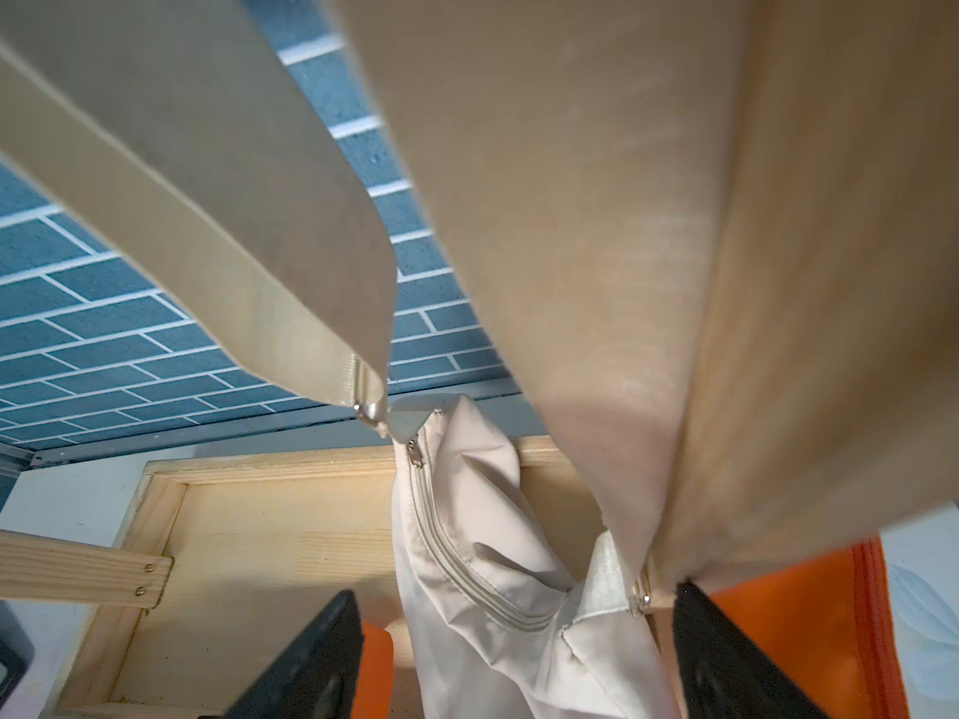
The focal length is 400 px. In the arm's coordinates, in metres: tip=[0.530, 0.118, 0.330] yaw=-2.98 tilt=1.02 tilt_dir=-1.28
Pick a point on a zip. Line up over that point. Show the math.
Zip: at (482, 595)
Spot straight below the gripper: (557, 619)
Gap right in the picture ≈ -0.074 m
Gap up in the picture ≈ 0.020 m
Picture right, in the arm's axes = (cos(yaw), sin(yaw)) = (cos(-2.98), sin(-2.98)) = (-0.987, -0.161)
Picture up, in the arm's axes = (-sin(yaw), cos(yaw)) = (0.161, -0.987)
Move = gap right × picture right + gap up × picture up = -0.074 × (-0.987, -0.161) + 0.020 × (0.161, -0.987) = (0.076, -0.008) m
Goal = tip + move = (0.530, 0.118) + (0.076, -0.008) = (0.606, 0.110) m
Length of the move = √(0.076² + (-0.008)²) = 0.076 m
Lined up to begin with (within 0.02 m)? 0.076 ≥ 0.02, so no
